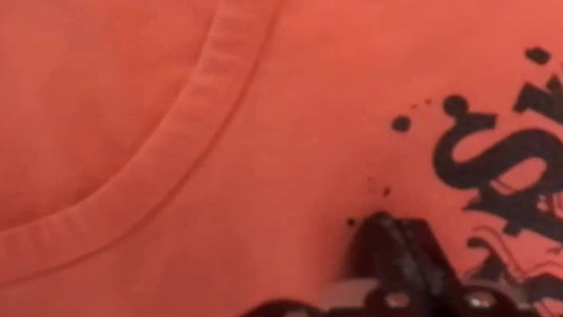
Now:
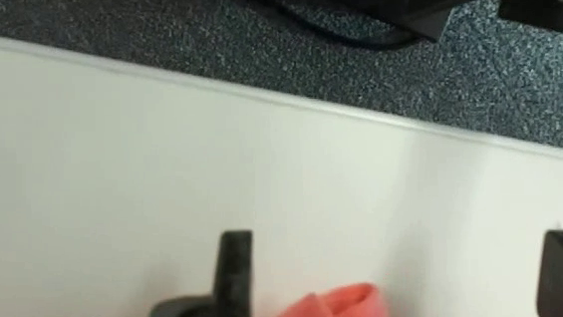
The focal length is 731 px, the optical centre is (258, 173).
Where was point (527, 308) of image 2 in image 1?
out of view
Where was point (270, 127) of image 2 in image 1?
out of view
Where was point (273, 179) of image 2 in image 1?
out of view
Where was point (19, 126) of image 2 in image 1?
out of view
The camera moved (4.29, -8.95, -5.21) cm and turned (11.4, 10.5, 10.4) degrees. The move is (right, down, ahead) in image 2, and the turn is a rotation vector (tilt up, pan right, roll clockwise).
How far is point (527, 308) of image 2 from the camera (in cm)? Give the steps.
Match in image 1: out of view, so can't triangulate
Depth ~ 22.3 cm
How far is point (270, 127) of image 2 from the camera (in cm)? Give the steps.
Match in image 1: out of view, so can't triangulate
Depth ~ 21.1 cm
